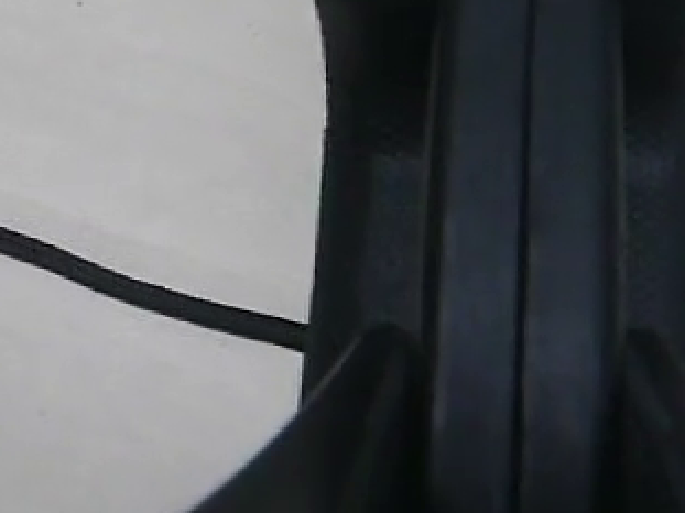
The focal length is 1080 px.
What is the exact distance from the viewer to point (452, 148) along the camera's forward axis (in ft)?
0.362

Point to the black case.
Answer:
[529,1]

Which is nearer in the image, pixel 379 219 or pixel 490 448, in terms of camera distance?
pixel 490 448

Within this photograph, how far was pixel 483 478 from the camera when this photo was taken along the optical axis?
0.103 meters

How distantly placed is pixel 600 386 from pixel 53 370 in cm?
25.7

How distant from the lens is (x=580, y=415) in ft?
0.339

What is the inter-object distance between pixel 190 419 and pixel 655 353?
0.766 ft

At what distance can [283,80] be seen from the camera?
34.6 centimetres

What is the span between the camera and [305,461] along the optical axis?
88mm

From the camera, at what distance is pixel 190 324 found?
334 mm

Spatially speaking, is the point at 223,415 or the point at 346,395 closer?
the point at 346,395

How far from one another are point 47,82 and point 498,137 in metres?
0.272

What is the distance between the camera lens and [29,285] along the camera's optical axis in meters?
0.342

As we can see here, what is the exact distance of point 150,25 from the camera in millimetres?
356

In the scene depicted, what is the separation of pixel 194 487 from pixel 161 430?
19 millimetres

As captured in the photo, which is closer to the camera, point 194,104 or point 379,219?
point 379,219

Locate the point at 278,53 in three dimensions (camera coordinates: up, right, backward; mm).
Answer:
(65, -20, -347)

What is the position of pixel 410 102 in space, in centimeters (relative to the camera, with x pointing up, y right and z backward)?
(2.1, 0.9, -14.7)
